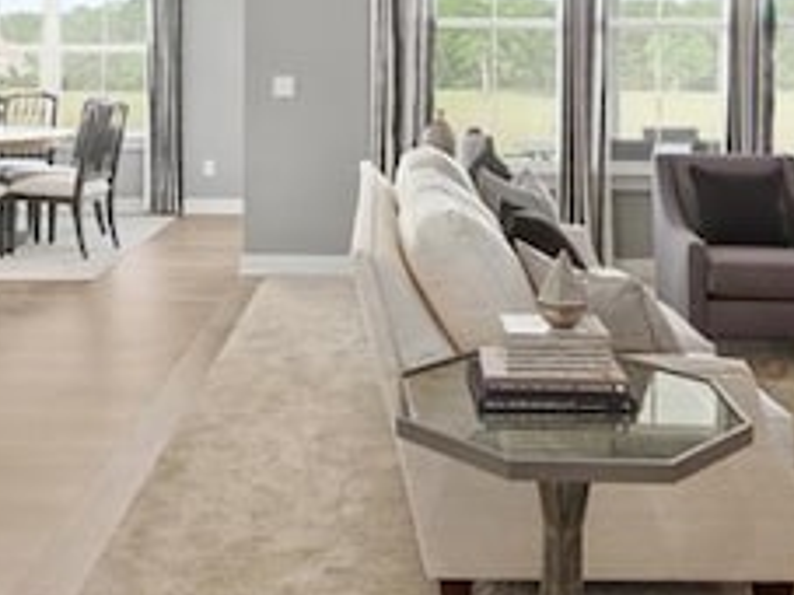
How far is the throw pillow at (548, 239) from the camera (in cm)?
360.9
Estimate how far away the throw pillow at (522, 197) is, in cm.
398.8
